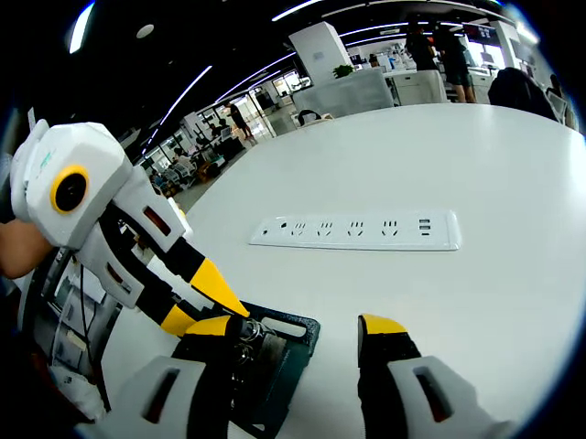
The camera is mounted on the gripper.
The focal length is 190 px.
Now determine: the power strip at [357, 230] or pixel [322, 61], which is farther from the camera?
pixel [322, 61]
Estimate how far pixel [274, 279] lies from pixel [322, 61] in the physical scene.
4.5 meters
Which is at less depth: pixel [204, 119] or pixel [195, 83]?
pixel [195, 83]
Of pixel [258, 100] and pixel [374, 70], which sits deeper in the scene?
pixel [258, 100]
Which is closer to the camera if you compare pixel [386, 241] and pixel [274, 279]?
pixel [386, 241]
